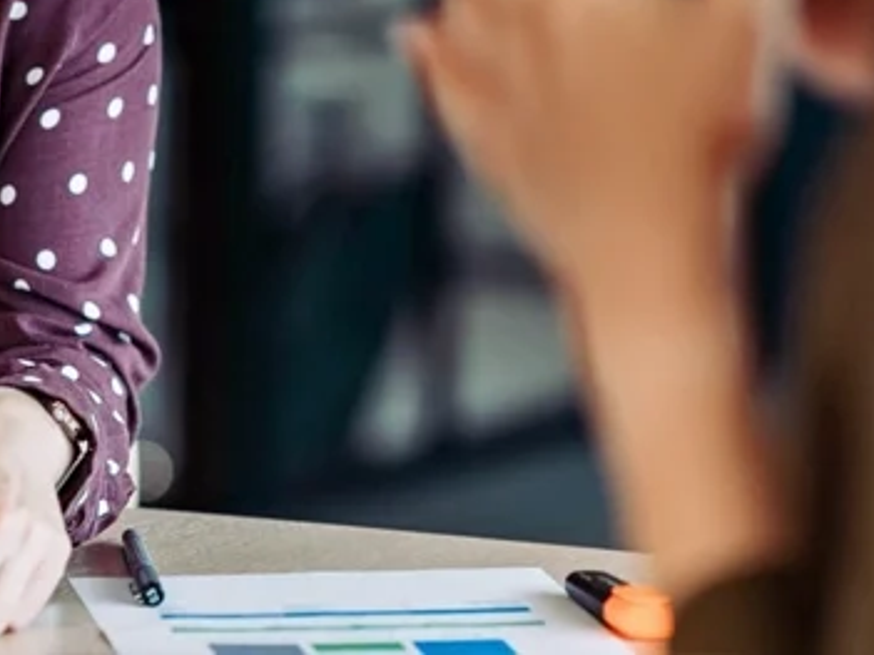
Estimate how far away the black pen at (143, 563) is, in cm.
199.5
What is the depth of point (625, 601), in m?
1.94
